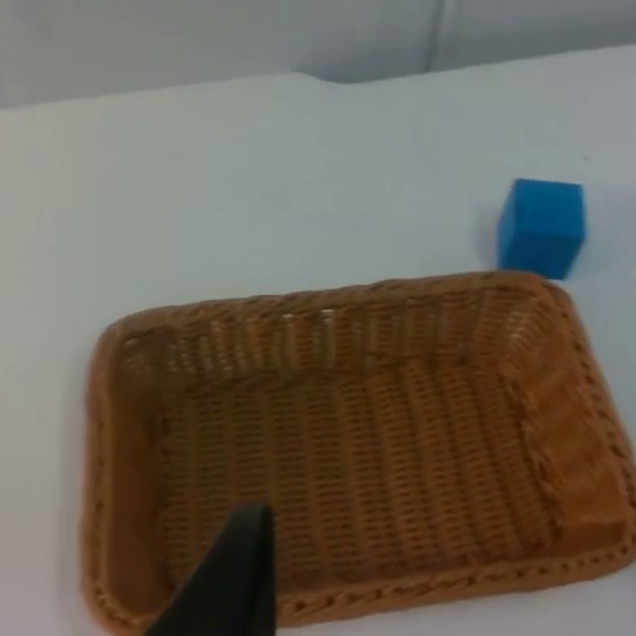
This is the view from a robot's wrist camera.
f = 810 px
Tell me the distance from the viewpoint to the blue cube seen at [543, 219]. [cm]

56.1

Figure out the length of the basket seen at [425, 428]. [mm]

291

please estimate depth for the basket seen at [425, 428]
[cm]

51.1

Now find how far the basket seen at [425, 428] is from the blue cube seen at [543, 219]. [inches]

6.7

